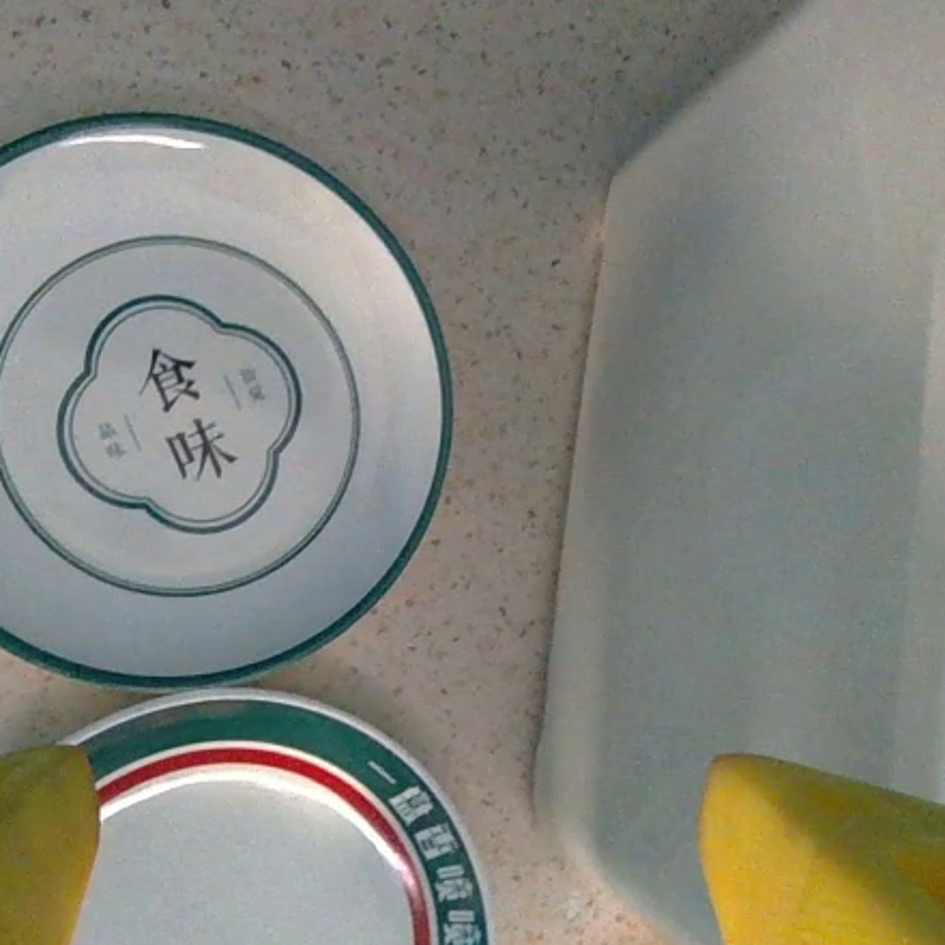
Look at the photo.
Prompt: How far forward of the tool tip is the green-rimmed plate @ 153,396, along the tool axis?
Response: It's 18.9 centimetres.

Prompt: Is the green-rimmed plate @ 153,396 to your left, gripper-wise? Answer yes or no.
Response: Yes.

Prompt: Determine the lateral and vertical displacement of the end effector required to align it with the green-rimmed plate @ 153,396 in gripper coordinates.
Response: It's 8.0 centimetres to the left and 2.4 centimetres down in the gripper's frame.

